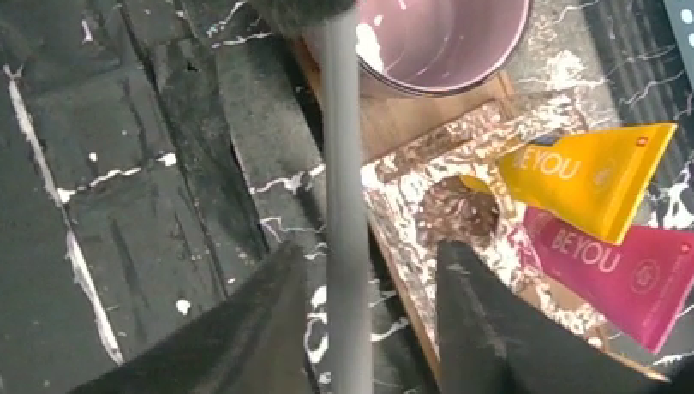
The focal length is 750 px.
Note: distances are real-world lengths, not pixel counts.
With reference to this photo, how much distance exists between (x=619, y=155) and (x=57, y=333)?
0.287 m

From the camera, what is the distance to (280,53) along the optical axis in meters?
0.397

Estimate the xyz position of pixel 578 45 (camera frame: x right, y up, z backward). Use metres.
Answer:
(0.137, 0.090, -0.429)

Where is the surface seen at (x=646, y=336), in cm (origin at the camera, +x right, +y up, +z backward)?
(10.5, -4.9, -25.7)

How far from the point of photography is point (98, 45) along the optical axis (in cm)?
38.2

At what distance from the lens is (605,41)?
1.417ft

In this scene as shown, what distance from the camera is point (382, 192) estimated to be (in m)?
0.308

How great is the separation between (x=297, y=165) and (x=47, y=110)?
5.10 inches

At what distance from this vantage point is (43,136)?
0.379m

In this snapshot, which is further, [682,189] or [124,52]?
[682,189]

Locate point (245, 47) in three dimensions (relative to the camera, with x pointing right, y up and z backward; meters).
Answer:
(-0.053, 0.080, -0.393)

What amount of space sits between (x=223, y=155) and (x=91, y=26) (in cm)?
9.3

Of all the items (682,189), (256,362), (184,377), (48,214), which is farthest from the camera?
(682,189)

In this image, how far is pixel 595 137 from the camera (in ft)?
0.925

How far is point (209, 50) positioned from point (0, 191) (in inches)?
4.93

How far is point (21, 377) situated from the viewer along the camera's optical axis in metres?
0.386

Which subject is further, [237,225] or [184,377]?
[237,225]

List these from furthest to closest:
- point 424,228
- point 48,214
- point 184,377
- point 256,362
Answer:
point 48,214 → point 424,228 → point 256,362 → point 184,377

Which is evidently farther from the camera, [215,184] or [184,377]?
[215,184]

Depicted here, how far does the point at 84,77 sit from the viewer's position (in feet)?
1.253

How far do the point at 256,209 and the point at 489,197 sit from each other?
141mm

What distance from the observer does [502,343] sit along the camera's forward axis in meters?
0.089

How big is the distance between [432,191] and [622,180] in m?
0.081
